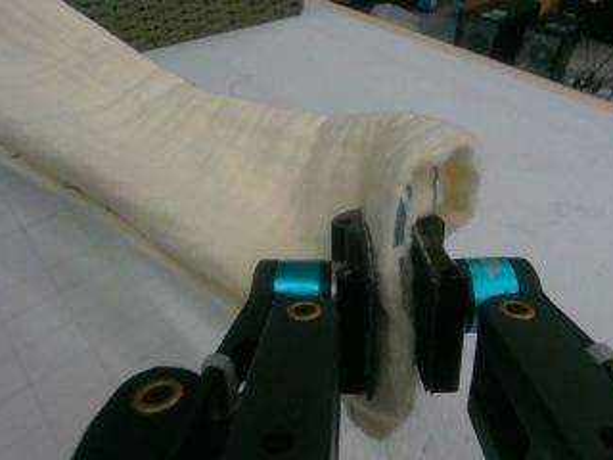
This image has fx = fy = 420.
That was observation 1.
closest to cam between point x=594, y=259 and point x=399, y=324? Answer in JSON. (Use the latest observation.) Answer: {"answer": "point x=399, y=324"}
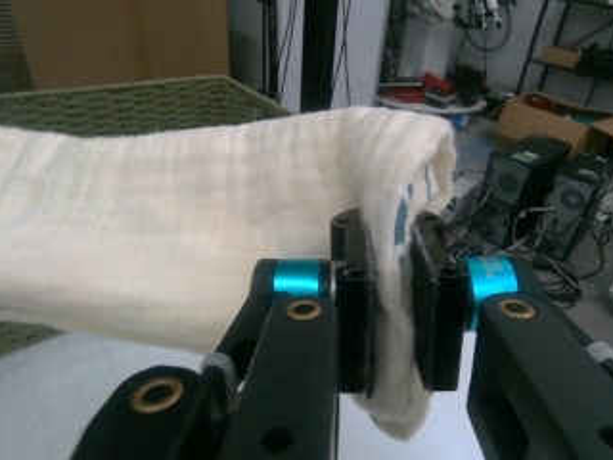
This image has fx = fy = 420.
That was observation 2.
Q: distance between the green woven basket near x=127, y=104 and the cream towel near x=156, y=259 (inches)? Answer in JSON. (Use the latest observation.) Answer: {"answer_in": 18.1}
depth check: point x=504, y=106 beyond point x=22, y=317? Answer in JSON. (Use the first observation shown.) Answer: {"answer": true}
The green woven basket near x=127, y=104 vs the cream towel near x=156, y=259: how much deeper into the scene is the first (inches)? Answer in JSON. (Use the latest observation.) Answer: {"answer_in": 15.4}
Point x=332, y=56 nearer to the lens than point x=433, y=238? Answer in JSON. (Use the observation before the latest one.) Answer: {"answer": false}
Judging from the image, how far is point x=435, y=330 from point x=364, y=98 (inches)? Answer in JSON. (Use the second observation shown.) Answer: {"answer_in": 96.5}
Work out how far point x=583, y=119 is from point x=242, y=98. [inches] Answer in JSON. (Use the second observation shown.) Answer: {"answer_in": 93.4}
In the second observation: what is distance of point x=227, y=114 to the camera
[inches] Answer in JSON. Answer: {"answer_in": 23.5}
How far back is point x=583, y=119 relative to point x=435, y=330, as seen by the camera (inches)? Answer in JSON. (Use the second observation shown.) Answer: {"answer_in": 83.9}
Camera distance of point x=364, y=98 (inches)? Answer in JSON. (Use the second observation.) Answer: {"answer_in": 93.7}
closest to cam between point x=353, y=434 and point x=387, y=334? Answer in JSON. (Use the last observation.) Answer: {"answer": "point x=387, y=334"}
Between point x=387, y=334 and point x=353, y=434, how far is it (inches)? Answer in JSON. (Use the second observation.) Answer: {"answer_in": 9.0}
